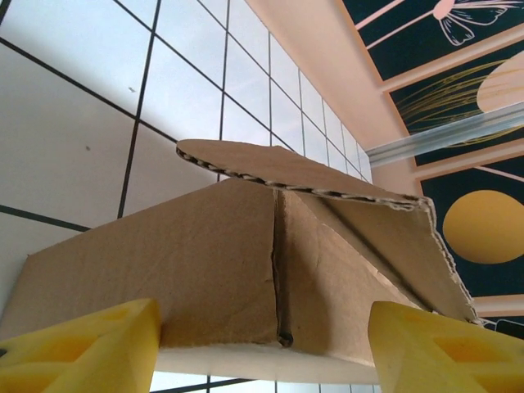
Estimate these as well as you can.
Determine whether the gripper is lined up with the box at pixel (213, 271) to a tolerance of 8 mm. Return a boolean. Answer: false
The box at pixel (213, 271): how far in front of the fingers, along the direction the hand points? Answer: approx. 0.8 cm
